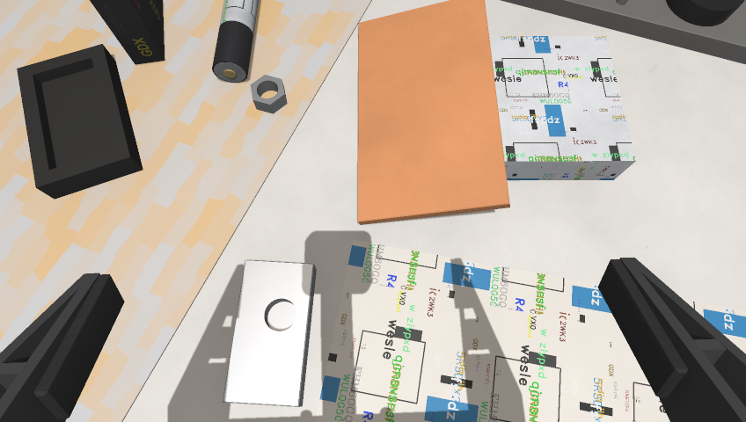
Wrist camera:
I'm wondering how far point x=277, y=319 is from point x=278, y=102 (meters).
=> 0.129 meters
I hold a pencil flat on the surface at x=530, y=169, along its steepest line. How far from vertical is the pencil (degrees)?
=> 0°
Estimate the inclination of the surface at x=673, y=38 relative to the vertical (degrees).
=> 0°
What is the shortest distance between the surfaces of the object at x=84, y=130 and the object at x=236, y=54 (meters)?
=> 0.056 meters
